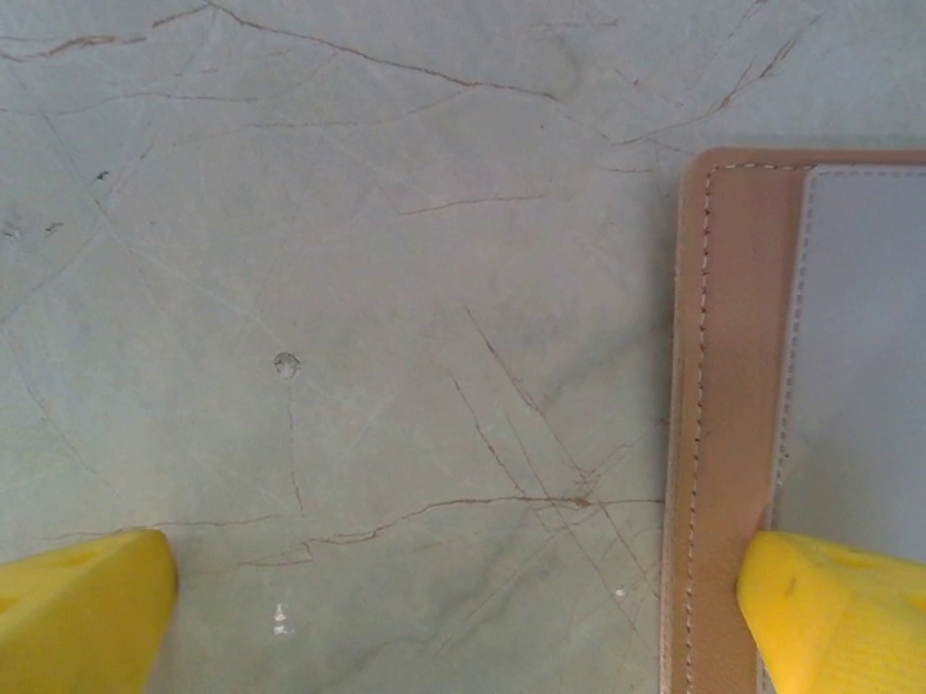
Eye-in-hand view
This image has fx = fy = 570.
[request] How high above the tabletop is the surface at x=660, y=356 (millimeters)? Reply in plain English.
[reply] It's 0 mm up.
